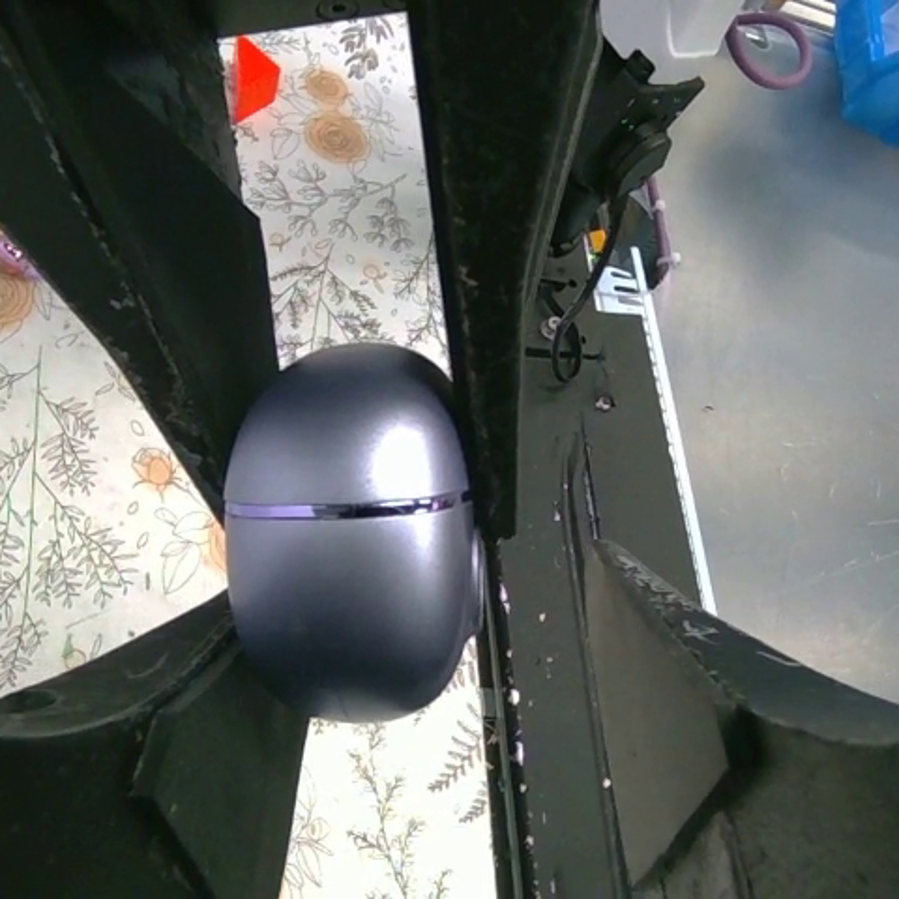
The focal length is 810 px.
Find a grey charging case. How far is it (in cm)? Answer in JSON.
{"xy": [354, 560], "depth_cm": 8.4}
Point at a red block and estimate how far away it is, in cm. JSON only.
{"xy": [255, 70], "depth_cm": 45.8}
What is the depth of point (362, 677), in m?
0.087
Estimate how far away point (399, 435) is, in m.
0.088
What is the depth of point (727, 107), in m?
0.643
